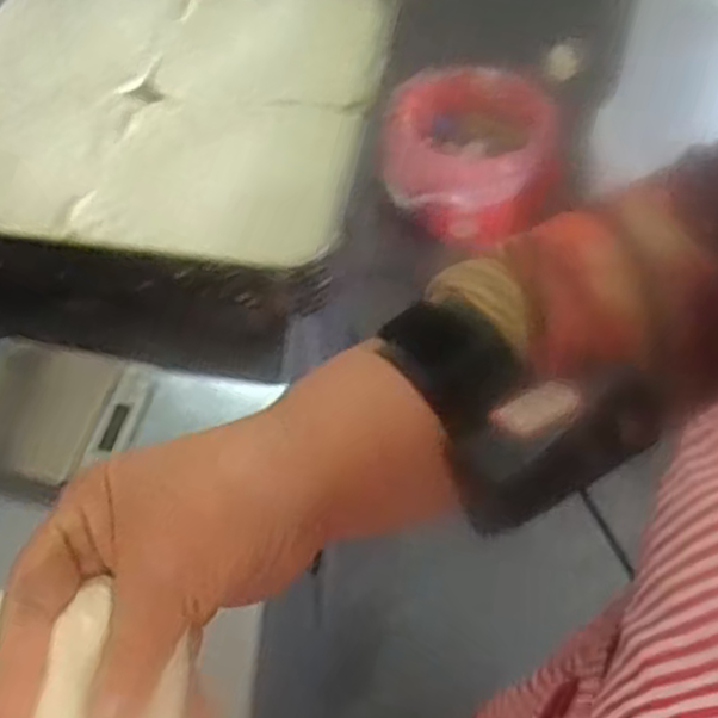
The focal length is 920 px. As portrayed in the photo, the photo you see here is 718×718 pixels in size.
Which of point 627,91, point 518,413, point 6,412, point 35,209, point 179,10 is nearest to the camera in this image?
point 518,413

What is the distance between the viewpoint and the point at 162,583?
0.285 metres

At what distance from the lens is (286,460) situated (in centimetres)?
30.8

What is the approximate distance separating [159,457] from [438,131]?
1531 millimetres

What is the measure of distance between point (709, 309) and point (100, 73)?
25.12 inches

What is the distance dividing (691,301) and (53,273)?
1.606 ft

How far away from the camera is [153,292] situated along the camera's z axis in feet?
2.239

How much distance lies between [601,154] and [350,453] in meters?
1.501

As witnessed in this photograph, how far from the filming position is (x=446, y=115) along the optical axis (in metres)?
1.726

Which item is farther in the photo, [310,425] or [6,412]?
[6,412]

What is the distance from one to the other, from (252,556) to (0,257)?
0.464 m

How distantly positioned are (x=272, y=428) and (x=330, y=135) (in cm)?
48.3

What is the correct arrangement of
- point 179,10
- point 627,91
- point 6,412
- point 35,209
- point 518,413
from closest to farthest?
point 518,413, point 6,412, point 35,209, point 179,10, point 627,91

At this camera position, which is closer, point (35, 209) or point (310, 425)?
point (310, 425)

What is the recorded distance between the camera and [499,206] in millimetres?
1705

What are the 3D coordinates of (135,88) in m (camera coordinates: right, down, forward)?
(-0.200, -0.241, 0.796)

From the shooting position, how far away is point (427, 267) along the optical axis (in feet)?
5.725

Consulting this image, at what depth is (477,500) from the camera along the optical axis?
30.1 cm

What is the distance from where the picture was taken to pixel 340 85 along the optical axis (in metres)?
0.782

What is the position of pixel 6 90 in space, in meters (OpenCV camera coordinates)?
(-0.317, -0.241, 0.792)

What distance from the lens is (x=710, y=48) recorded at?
1.510 m

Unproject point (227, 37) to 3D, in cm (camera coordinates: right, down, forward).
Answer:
(-12.4, -30.3, 84.0)

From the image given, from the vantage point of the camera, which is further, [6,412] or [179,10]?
[179,10]
